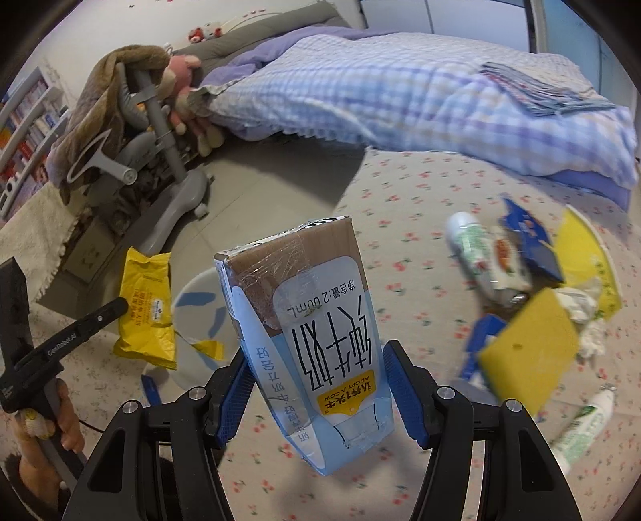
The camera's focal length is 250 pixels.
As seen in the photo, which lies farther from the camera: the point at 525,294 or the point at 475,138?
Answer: The point at 475,138
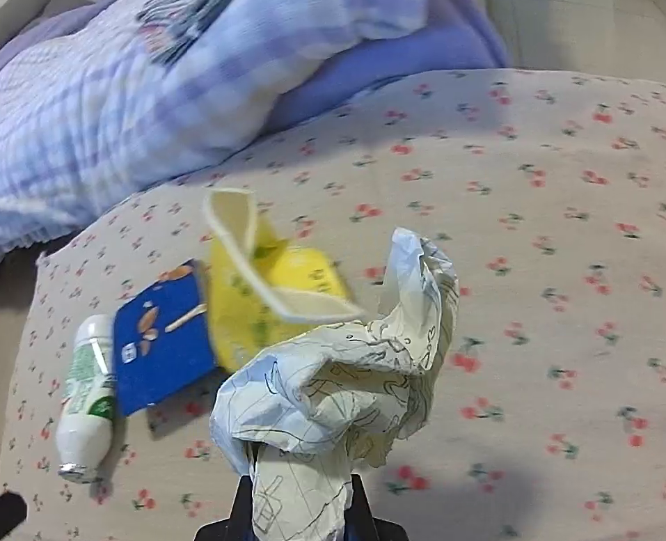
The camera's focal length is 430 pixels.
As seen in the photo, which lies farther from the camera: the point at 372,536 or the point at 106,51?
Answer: The point at 106,51
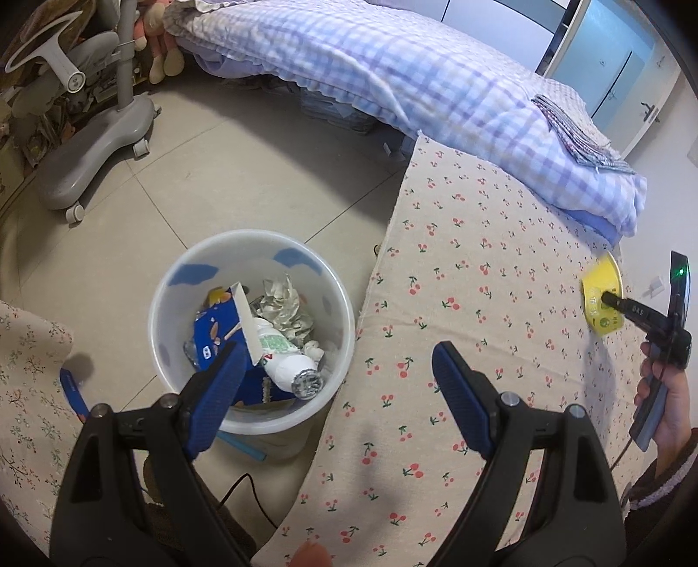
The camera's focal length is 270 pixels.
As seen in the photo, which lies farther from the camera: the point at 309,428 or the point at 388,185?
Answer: The point at 388,185
